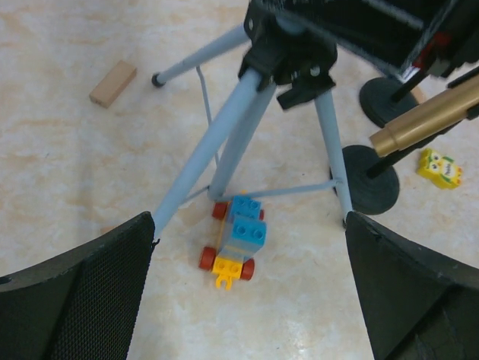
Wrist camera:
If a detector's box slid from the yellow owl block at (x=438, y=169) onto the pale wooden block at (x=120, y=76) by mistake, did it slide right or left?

left

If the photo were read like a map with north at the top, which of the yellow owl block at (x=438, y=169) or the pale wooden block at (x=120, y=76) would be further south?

the yellow owl block

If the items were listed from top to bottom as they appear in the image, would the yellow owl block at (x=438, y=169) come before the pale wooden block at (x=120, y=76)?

no

